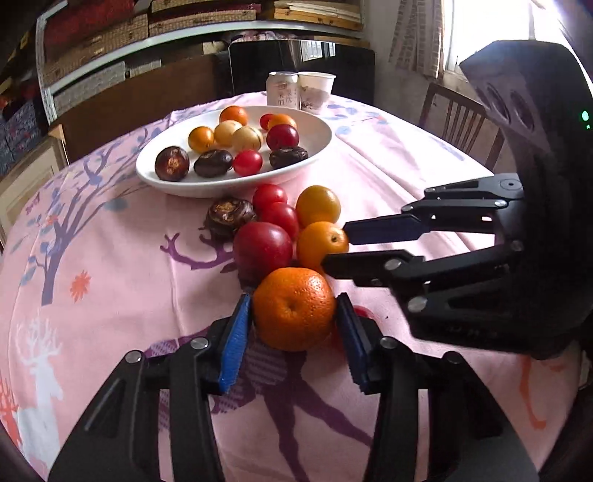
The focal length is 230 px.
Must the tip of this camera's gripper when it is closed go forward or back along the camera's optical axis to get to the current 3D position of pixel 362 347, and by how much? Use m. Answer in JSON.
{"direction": "back", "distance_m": 0.052}

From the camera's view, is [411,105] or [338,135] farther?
[411,105]

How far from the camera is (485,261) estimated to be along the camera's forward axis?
6.7cm

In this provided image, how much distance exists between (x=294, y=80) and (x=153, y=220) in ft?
1.122

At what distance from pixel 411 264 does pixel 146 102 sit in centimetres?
115.8

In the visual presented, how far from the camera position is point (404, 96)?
1158 mm

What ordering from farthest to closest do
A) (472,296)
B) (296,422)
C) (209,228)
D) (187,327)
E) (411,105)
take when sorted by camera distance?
(411,105), (209,228), (187,327), (296,422), (472,296)

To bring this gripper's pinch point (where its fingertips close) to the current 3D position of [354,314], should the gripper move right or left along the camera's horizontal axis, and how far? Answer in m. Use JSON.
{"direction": "right", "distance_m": 0.029}

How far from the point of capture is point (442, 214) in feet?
0.361

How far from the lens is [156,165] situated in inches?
8.08

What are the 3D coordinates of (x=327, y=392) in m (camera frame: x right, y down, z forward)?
(0.020, 0.085, 0.110)

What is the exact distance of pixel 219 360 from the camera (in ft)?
0.236

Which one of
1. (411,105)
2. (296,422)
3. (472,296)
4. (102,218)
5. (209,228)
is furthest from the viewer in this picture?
(411,105)

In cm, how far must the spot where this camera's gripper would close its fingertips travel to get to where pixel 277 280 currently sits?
2.3

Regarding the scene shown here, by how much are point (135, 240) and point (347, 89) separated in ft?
4.729

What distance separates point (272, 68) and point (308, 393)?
2825 mm

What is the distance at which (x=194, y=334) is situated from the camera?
0.130 m

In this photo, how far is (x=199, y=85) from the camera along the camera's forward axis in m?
0.819

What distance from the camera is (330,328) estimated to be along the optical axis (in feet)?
0.370

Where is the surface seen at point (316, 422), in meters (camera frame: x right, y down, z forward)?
(0.013, 0.099, 0.098)

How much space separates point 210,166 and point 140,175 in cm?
7.9

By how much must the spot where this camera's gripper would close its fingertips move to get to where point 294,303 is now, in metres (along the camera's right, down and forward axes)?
(0.001, -0.007, -0.023)

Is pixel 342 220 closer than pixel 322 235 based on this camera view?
No

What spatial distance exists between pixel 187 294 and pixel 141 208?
130 millimetres

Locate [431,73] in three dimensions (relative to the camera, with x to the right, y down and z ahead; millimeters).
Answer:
(796, -983, 846)

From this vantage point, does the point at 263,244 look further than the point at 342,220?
No

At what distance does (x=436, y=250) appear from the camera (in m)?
0.178
